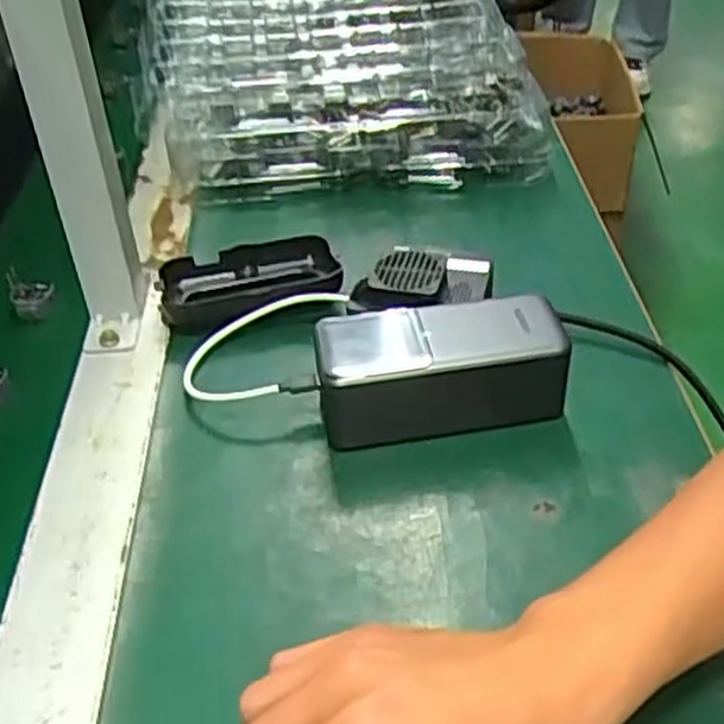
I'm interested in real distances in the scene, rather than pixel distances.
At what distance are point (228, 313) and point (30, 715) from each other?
247 mm

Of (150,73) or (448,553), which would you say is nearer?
(448,553)

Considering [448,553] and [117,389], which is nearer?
[448,553]

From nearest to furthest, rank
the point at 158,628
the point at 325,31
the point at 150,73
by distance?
the point at 158,628 < the point at 150,73 < the point at 325,31

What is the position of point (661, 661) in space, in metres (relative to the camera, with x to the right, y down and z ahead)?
(0.108, 0.108, 0.309)

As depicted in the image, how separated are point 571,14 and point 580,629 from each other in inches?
99.89

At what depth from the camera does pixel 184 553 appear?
0.42m

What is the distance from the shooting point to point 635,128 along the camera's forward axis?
5.275 ft

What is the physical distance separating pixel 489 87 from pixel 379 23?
4.31 inches

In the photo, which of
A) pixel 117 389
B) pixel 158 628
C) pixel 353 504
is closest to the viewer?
pixel 158 628

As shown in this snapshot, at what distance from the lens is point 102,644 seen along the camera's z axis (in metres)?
0.39

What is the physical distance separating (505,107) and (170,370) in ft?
1.05

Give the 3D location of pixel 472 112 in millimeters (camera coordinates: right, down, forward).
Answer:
(82, -184, 644)

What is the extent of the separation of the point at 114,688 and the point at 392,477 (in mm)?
161

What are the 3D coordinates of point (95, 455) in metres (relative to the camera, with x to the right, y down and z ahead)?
(-0.137, 0.049, 0.465)

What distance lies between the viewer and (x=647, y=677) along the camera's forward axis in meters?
0.31

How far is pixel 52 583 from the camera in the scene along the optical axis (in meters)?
0.41

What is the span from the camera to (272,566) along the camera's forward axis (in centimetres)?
41.1

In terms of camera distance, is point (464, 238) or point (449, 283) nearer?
point (449, 283)

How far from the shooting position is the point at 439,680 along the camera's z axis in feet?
0.94

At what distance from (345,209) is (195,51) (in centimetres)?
16.5

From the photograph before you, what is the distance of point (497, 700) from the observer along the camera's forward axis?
284 millimetres

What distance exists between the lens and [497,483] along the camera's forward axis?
442mm
